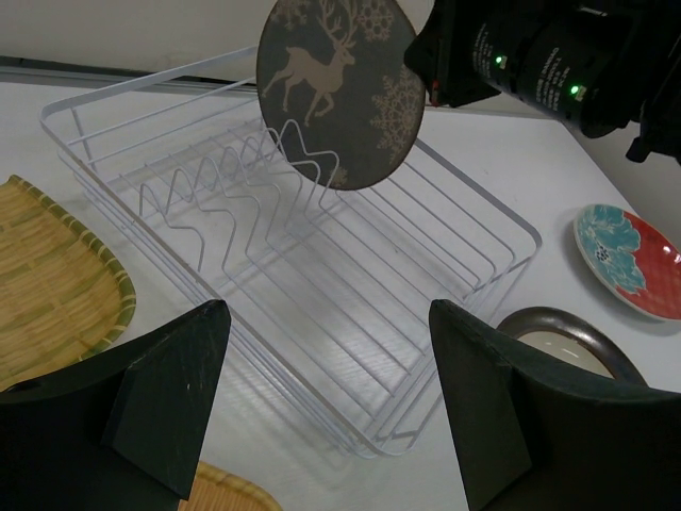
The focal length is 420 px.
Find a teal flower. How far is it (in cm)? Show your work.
Pixel: (609, 238)
Opposite edges: (586, 208), (643, 289)
Apparent span = sqrt((643 - 586)**2 + (289 - 208)**2) = 99 px
Physical span ~ 14.8 cm
Depth = focal length * physical span / apparent span = 420 * 14.8 / 99 = 62.8 cm
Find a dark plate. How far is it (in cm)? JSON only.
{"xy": [332, 53], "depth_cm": 41.0}
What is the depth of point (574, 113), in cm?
22.1
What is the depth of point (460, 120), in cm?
77.1
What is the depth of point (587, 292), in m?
0.592
